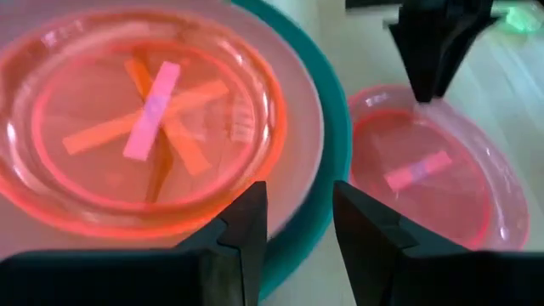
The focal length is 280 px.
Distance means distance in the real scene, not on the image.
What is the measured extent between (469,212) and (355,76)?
0.493 feet

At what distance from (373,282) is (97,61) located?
0.598ft

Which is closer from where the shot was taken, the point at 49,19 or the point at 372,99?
the point at 49,19

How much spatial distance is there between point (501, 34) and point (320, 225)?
1.476ft

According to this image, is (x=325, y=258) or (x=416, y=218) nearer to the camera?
(x=325, y=258)

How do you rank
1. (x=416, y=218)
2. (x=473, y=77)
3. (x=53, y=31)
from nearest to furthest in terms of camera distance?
(x=53, y=31) < (x=416, y=218) < (x=473, y=77)

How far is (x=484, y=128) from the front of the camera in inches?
10.62

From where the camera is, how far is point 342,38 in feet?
0.97

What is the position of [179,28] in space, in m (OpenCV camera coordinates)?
(-0.061, -0.082, 0.180)

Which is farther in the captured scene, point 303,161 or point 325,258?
point 325,258

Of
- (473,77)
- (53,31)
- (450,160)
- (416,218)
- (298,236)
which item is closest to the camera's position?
(298,236)

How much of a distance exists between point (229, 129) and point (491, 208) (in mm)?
215

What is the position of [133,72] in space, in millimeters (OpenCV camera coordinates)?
(-84, -49, 166)

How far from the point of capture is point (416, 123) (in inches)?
9.78

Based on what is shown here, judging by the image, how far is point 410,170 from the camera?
219 mm

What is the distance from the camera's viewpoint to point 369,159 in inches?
8.45

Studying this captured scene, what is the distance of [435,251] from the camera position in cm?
5.8

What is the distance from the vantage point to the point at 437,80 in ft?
0.72

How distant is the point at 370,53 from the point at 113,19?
23.9cm

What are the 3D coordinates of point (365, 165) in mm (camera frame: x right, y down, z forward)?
(71, 9, 211)

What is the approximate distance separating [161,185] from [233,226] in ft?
0.29

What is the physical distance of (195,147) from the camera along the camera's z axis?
160 millimetres

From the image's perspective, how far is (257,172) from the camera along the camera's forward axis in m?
0.15
